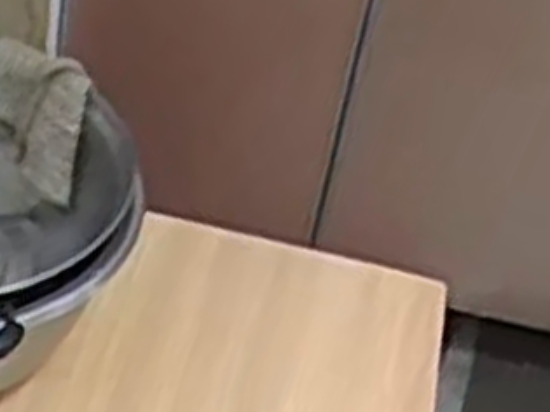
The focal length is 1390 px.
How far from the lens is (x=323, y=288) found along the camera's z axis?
0.923 metres

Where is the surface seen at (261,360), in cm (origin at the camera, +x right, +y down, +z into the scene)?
(-0.9, 9.9, 90.1)

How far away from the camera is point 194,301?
903 mm

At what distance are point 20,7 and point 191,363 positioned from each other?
36.96 inches

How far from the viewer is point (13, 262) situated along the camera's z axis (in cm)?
82.2

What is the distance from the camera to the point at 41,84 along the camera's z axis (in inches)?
33.82

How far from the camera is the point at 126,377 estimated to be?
858 mm

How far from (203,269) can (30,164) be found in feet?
0.444

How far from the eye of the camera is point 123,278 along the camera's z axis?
886mm

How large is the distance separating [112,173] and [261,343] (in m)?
0.152

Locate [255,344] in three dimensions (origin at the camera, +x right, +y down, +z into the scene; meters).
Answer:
(-0.013, 0.090, 0.906)

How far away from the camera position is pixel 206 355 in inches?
35.25

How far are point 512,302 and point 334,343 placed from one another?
3.473 feet

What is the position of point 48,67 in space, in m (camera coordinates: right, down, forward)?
(-0.141, -0.087, 0.856)

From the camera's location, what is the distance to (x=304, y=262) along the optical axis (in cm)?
93.8

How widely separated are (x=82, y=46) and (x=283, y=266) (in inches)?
55.60

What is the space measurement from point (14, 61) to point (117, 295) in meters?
0.162

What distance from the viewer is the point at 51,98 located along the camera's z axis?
0.854 m
